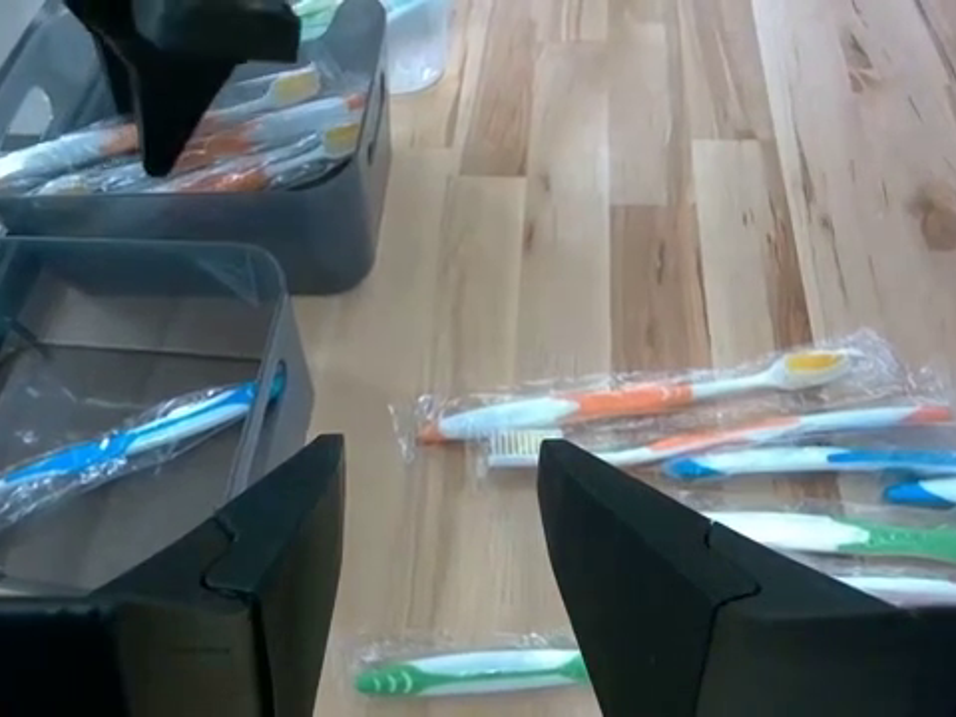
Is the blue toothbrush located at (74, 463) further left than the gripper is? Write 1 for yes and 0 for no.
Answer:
1
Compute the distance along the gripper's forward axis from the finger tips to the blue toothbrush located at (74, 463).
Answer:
Approximately 6.1 inches.
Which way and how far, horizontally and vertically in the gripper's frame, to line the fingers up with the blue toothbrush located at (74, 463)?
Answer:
Left by 6.0 inches; down by 3.3 inches.
